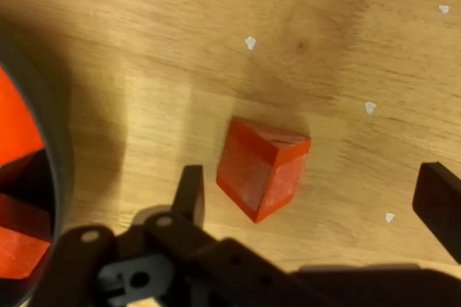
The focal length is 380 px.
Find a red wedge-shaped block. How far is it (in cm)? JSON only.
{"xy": [262, 169], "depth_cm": 18.8}
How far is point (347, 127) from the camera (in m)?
0.22
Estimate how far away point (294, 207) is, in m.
0.23
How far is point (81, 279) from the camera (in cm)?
8.9
